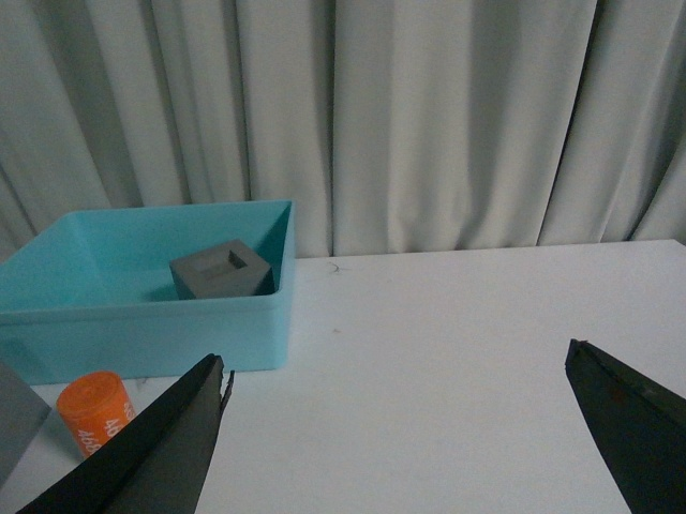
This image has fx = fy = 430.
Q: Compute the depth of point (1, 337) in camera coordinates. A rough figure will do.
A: 41 cm
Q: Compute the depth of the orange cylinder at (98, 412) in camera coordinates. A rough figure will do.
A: 32 cm
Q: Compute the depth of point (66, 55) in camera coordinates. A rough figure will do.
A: 52 cm
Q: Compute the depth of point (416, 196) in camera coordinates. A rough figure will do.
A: 62 cm
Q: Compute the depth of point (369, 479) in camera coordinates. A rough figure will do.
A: 35 cm
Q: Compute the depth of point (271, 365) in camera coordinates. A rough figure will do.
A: 45 cm
